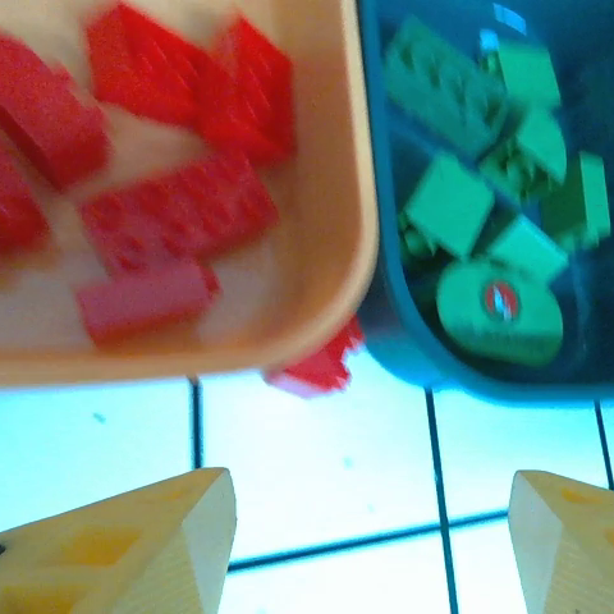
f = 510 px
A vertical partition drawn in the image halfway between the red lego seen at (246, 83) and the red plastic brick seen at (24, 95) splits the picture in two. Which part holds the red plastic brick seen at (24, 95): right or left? Left
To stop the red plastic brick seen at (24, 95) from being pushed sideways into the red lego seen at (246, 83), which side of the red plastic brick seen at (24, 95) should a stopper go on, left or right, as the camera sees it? Right
